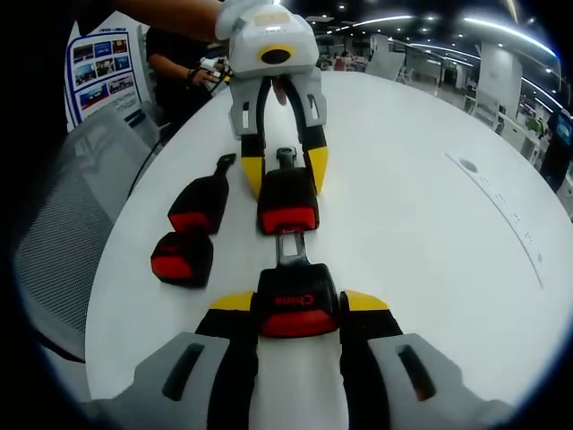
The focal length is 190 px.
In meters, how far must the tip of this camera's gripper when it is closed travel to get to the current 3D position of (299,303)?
0.025

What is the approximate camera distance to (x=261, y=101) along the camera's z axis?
0.173m

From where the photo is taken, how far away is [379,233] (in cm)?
16.9

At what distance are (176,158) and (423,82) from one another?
19.053ft

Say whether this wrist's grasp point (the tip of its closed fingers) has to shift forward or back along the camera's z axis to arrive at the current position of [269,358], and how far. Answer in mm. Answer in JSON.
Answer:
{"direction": "back", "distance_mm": 21}

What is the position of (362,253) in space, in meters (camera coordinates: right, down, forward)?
(0.063, 0.037, 0.157)

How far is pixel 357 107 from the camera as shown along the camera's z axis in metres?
0.453

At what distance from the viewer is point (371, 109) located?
1.432ft

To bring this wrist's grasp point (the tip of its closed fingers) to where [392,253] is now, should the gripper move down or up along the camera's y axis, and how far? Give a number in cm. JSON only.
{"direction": "up", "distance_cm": 2.4}

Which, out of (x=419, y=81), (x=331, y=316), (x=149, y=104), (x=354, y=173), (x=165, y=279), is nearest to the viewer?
(x=331, y=316)

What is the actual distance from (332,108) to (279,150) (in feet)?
0.927

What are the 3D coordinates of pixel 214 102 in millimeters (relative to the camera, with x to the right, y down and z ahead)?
(-371, -527, 750)

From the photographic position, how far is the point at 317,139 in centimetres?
19.0

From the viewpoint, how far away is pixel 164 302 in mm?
136

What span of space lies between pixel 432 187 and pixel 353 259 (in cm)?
16.5

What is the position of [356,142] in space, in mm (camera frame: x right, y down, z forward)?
(112, -118, 296)

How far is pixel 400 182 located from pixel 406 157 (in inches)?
3.05

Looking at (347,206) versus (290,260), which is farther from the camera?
(347,206)

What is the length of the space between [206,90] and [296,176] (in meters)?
1.032

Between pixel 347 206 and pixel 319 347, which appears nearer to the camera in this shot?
pixel 319 347

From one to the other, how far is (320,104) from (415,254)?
0.180 meters

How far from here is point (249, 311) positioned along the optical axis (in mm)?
82

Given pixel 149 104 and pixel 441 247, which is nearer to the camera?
pixel 441 247

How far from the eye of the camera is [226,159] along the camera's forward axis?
0.923 ft

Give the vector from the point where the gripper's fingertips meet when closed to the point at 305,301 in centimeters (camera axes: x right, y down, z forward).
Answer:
(0.4, -0.9, -2.3)

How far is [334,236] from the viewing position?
173mm

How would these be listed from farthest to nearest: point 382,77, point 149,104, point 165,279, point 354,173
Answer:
point 149,104, point 382,77, point 354,173, point 165,279
